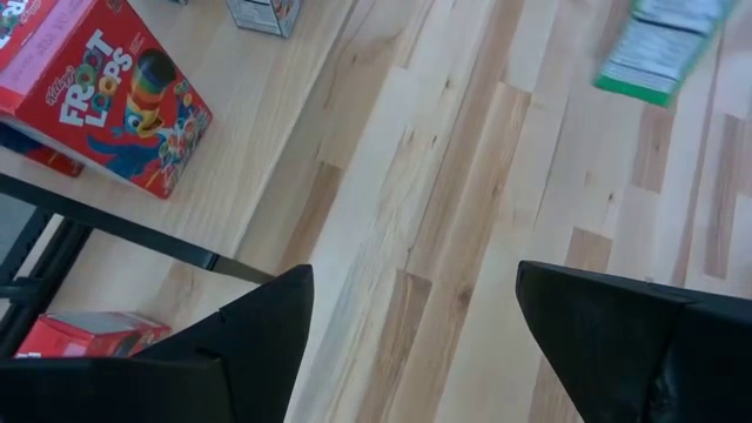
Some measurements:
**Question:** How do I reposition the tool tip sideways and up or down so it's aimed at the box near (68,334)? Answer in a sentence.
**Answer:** Aiming the tool tip at the box near (68,334) without moving forward requires 0.226 m left and 0.111 m down.

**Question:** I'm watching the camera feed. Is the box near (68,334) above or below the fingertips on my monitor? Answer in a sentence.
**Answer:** In the image, the box near (68,334) is below the fingertips.

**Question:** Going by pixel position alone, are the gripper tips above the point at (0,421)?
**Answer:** Yes.

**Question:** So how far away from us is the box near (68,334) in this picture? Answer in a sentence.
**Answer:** The distance between the lens and the box near (68,334) is 0.260 m.

